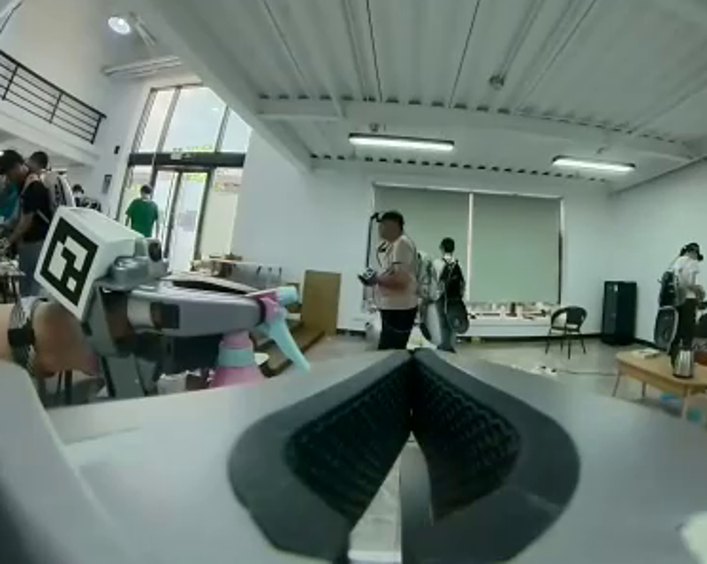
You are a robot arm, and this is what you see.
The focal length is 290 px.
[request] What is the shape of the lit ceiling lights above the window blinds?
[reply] long and narrow bars
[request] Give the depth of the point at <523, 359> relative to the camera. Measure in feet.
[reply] 11.2
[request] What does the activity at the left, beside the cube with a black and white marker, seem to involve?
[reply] handling a pink and blue object with a gripper
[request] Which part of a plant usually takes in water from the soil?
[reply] The roots usually take in water from the soil.
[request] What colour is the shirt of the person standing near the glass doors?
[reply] The shirt is green.
